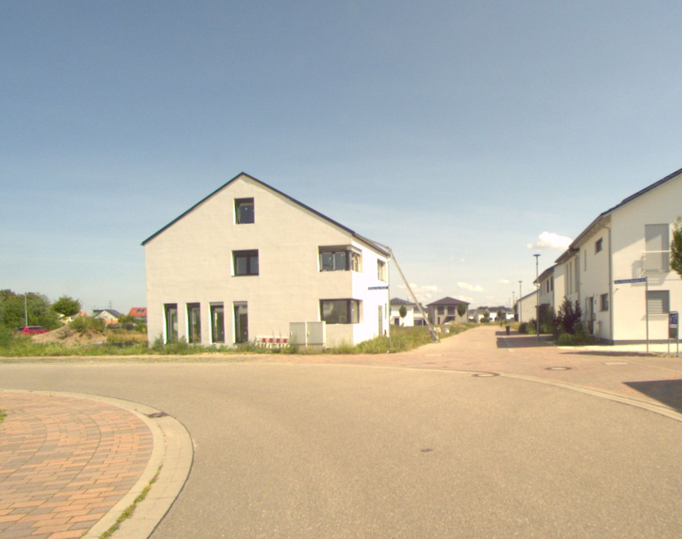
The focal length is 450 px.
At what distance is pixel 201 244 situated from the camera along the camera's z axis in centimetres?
2723

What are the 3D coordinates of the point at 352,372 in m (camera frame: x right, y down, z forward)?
(0.42, 3.34, 14.55)

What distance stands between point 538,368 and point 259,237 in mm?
17306

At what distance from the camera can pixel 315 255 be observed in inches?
983

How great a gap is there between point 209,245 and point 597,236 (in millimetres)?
20992

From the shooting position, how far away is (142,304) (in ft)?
92.5

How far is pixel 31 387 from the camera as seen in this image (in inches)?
586

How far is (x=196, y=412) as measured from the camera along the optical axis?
979 cm

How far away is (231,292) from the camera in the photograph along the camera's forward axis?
26.4 m

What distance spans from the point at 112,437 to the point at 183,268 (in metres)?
20.2

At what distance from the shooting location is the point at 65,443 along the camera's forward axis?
7677 millimetres

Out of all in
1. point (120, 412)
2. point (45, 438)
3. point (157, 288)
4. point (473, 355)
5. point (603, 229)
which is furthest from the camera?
point (157, 288)

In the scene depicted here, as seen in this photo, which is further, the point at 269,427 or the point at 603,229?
the point at 603,229

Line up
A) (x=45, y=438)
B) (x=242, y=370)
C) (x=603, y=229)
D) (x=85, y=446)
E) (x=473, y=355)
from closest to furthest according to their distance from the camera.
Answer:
(x=85, y=446), (x=45, y=438), (x=242, y=370), (x=473, y=355), (x=603, y=229)

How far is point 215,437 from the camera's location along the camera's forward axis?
7.54m

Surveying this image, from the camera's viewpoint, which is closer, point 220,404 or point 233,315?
point 220,404

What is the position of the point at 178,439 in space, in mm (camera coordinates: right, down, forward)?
(-2519, 2739, 7619)

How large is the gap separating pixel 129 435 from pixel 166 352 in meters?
15.1

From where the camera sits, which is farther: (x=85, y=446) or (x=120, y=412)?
(x=120, y=412)

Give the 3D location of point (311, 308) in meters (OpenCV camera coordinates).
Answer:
(-1.38, 2.16, 24.74)

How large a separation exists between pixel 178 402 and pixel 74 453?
4091 mm

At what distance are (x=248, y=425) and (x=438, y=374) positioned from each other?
6686 mm

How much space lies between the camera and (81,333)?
3193cm
